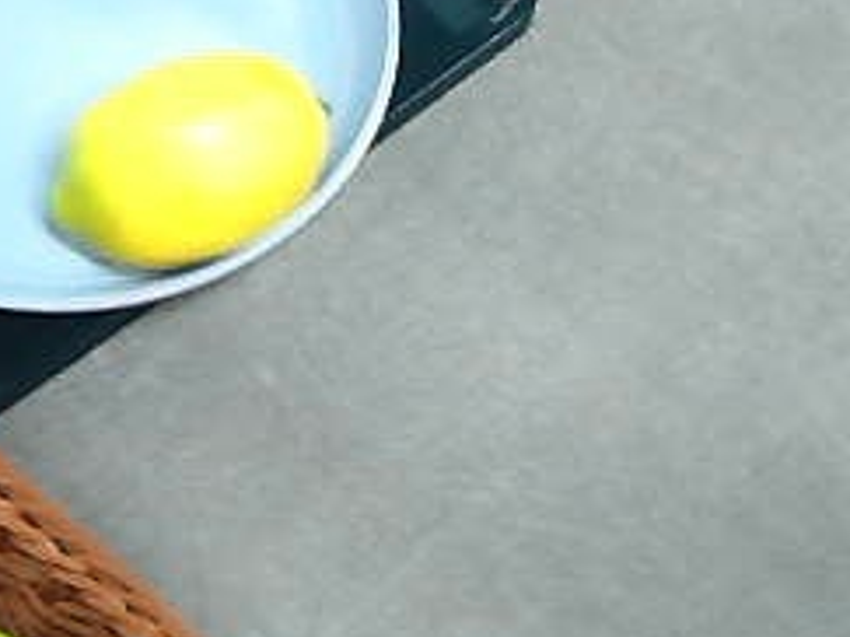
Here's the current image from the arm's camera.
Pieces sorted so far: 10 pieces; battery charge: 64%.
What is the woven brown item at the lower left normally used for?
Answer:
It is normally used for holding or carrying things.
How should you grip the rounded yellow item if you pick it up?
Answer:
Gently but firmly, around its middle.
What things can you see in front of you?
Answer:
A lemon, a pale blue bowl or plate, a dark tray-like object and a woven basket edge.
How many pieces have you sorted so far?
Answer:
I have sorted 10 pieces so far.
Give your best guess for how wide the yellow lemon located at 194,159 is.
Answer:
Approx. 5.4 cm
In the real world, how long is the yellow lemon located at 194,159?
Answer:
Approx. 8.3 cm
